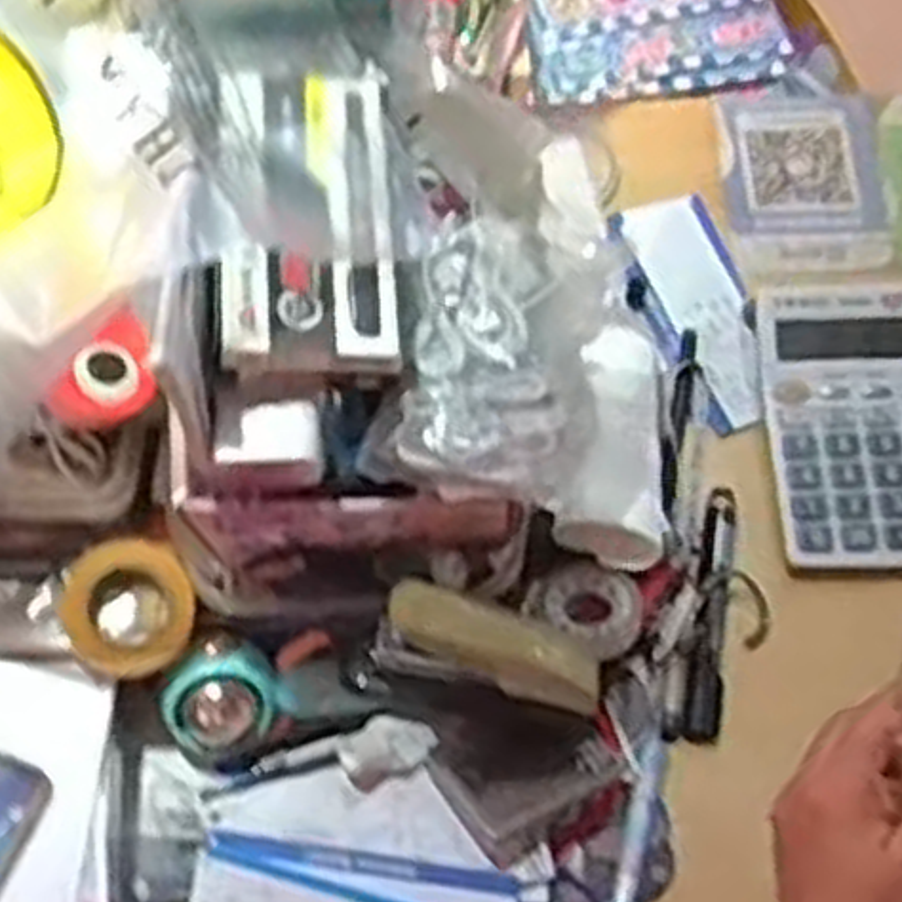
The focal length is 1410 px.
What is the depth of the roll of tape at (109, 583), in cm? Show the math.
Opposite edges: (125, 537), (125, 681)
Real size ≈ 6.8 cm
Apparent size = 681 − 537 = 144 px
Distance = focal length × real size ÷ apparent size = 1410 × 6.8 ÷ 144 = 66.6 cm
